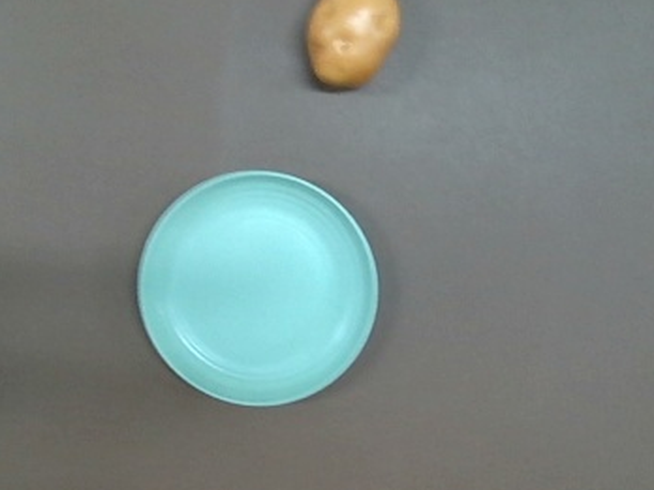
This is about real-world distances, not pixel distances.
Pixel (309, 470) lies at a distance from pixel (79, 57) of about 40.6 centimetres.
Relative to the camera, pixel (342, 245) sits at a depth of 60.8 centimetres.
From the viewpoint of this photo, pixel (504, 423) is 64.1 centimetres away.
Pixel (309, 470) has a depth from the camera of 64.2 centimetres.
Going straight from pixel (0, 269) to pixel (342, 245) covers 29.7 centimetres.
